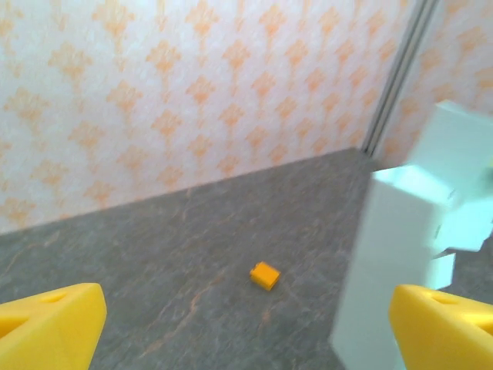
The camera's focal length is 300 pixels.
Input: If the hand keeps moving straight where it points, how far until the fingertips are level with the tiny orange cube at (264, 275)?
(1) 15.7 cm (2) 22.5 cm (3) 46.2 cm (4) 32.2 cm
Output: (4) 32.2 cm
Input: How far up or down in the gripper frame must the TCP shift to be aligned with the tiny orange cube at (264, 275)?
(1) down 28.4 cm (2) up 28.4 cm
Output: (1) down 28.4 cm
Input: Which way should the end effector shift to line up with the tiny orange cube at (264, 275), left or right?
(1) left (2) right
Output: (2) right
